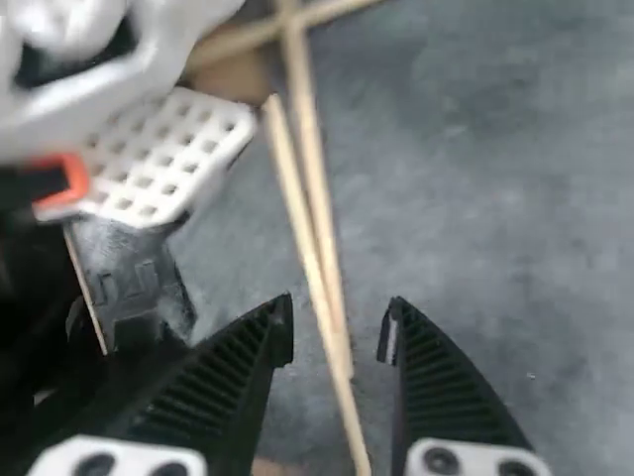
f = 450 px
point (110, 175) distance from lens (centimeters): 15.8
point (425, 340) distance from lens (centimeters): 11.1
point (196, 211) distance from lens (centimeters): 16.8
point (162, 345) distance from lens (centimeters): 17.1
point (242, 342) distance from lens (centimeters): 10.8
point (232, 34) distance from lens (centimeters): 16.9
